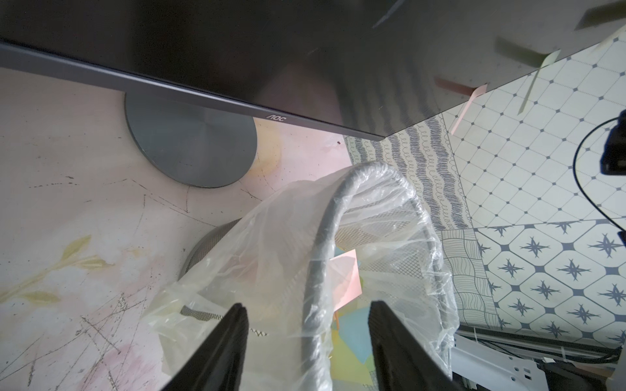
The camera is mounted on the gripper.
From the look of it, pixel (87, 243) is 23.9 cm from the camera.
Out of pixel (550, 75) and pixel (72, 108), the one further from the camera is pixel (550, 75).
The estimated depth of pixel (147, 281) from the camera is 27.0 cm.
The camera sees pixel (238, 214) at a depth of 37.5 cm.
From the viewpoint of this photo, pixel (510, 368) is 38.6 cm away.
Measured in 3D, the distance from pixel (238, 214) to pixel (72, 108) is 23.1 cm.
Seen from the camera, pixel (447, 69) lies at a depth of 23.6 cm.
The actual distance between pixel (510, 368) and pixel (147, 281) is close to 59.7 cm.
